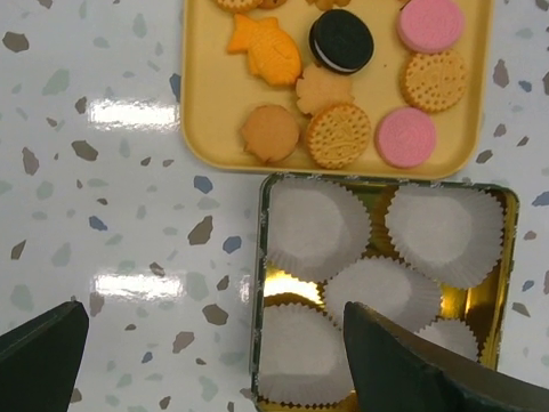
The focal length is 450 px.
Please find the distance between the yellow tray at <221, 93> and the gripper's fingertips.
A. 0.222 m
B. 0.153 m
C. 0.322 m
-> A
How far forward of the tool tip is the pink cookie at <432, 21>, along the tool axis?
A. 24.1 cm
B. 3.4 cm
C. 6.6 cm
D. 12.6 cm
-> A
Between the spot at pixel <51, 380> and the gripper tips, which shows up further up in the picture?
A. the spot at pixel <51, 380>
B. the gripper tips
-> B
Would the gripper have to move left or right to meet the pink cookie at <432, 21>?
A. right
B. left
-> A
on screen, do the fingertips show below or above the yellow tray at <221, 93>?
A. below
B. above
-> A
